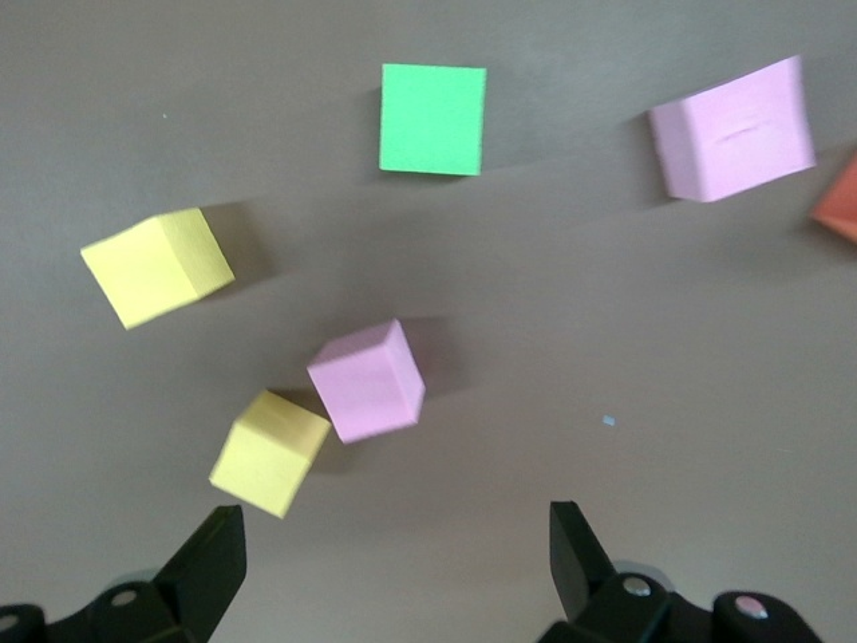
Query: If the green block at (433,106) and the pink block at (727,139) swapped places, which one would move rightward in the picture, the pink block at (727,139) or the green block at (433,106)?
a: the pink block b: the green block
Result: b
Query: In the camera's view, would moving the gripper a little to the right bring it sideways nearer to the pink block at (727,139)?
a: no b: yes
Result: b
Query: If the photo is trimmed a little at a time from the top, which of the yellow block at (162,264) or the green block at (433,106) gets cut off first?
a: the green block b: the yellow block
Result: a
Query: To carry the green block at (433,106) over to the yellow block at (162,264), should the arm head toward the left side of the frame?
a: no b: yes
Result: b
